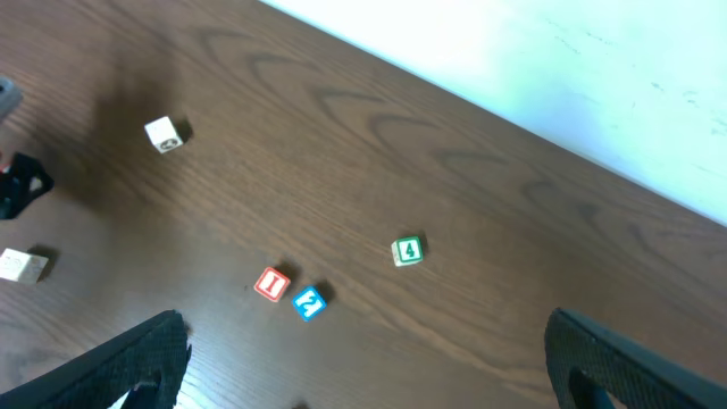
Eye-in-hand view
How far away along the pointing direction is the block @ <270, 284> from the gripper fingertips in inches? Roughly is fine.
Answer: 11 inches
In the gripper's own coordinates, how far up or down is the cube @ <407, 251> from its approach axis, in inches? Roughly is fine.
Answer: down by 7 inches
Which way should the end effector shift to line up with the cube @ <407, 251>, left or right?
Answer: right
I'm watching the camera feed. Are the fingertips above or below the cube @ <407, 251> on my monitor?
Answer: below
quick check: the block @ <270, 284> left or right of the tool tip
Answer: left
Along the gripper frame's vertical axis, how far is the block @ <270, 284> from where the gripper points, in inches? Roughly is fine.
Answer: down by 8 inches
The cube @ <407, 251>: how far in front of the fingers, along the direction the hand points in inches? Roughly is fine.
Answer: 13 inches
